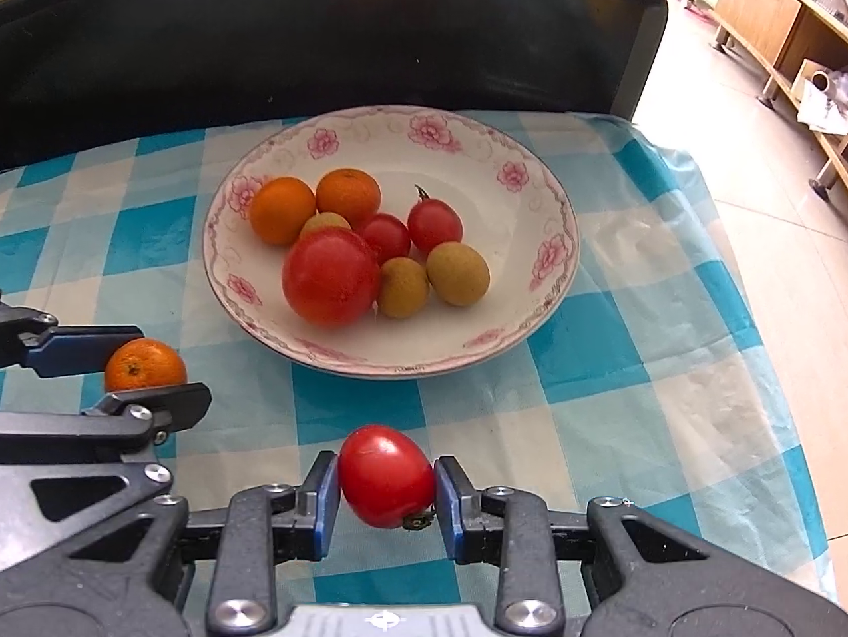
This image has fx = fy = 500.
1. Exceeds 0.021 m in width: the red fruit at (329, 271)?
Yep
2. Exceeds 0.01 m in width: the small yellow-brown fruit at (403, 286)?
Yep
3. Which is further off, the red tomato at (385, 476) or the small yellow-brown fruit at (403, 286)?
The small yellow-brown fruit, it's more distant.
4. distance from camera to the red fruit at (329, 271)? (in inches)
7.9 in from the camera.
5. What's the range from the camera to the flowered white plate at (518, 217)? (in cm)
Around 25.6 cm.
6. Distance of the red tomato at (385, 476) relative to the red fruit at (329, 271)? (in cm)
Straight line: 9.9 cm.
